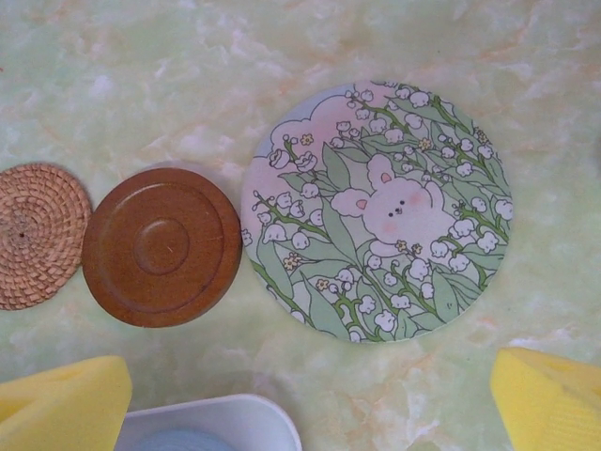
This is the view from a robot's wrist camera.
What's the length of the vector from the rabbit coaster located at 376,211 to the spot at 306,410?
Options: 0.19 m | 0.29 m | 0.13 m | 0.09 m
0.13 m
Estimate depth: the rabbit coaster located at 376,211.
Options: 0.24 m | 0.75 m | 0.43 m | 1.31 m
0.24 m
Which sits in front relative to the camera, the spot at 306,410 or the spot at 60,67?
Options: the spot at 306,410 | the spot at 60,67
the spot at 306,410
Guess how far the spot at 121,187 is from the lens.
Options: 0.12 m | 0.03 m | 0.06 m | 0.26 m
0.26 m
